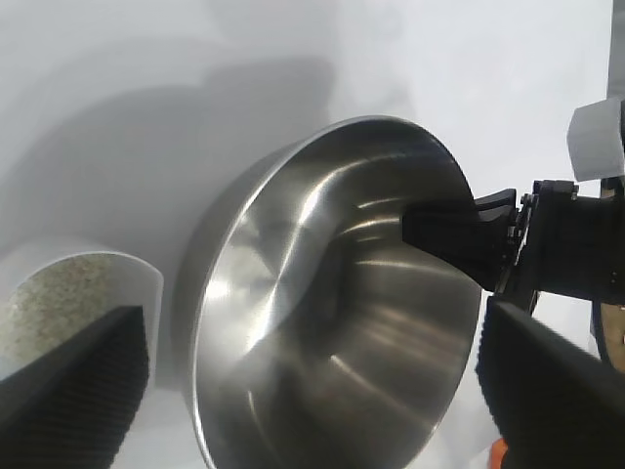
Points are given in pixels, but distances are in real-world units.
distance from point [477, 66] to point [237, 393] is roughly 14.0 in
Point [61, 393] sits 3.3 in from the camera.
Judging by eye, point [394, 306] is 13.9 in from the camera.
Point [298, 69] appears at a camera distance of 13.0 in.
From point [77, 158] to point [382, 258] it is 7.9 in.
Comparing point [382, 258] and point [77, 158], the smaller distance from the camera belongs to point [77, 158].
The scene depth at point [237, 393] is 12.1 in.
